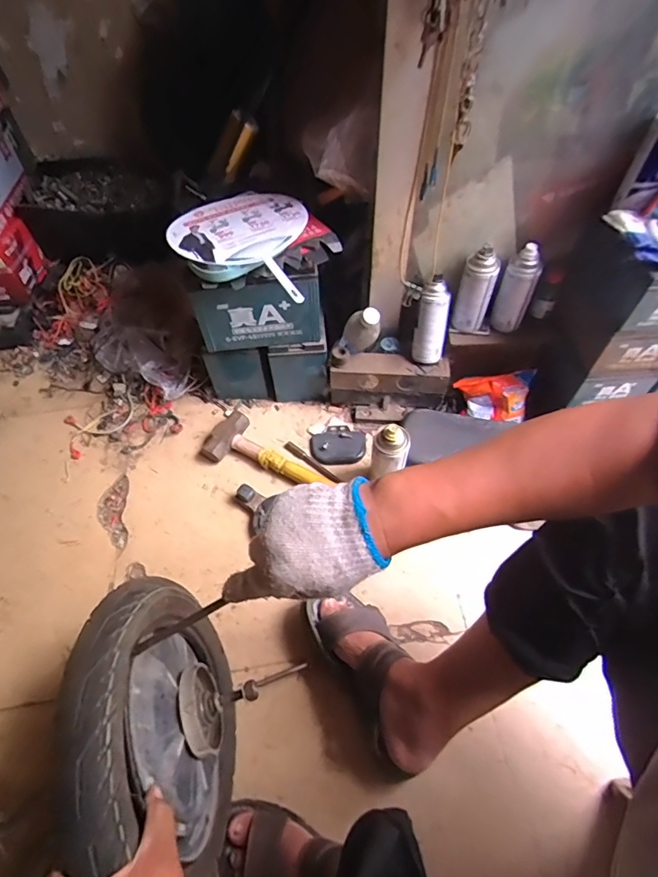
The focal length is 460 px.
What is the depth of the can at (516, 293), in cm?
87.3
